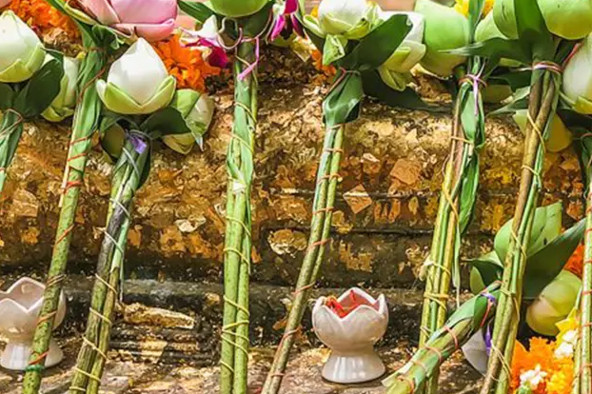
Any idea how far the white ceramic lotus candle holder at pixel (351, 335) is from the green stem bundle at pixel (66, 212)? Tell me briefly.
Around 0.193 m, point to point.
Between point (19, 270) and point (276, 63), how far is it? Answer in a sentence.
It's about 0.227 m.
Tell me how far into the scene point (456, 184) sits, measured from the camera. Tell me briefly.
Depth: 1.165 m.
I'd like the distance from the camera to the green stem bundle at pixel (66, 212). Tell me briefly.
1.164 m from the camera.
